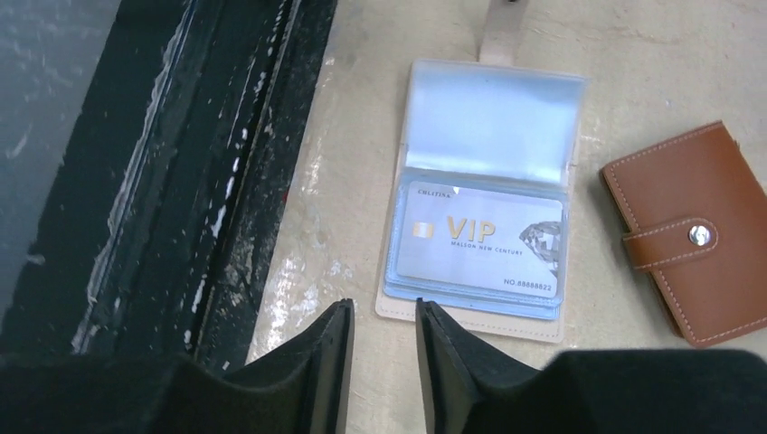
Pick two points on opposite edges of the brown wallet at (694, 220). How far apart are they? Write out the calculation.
Real span ≈ 10.3 cm
Edge pixels: (664, 142), (739, 335)
Span in the image = √((739 − 664)² + (335 − 142)²) = 207 px
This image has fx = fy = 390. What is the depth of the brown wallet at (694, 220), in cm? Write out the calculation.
Depth = focal length × real span ÷ span in the image = 390 × 10.3 ÷ 207 = 19.4 cm
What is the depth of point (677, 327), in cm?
20.3
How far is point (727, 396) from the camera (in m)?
0.031
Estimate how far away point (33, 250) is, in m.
0.236
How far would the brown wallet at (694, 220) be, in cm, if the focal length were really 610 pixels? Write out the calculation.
Depth = focal length × real span ÷ span in the image = 610 × 10.3 ÷ 207 = 30.4 cm
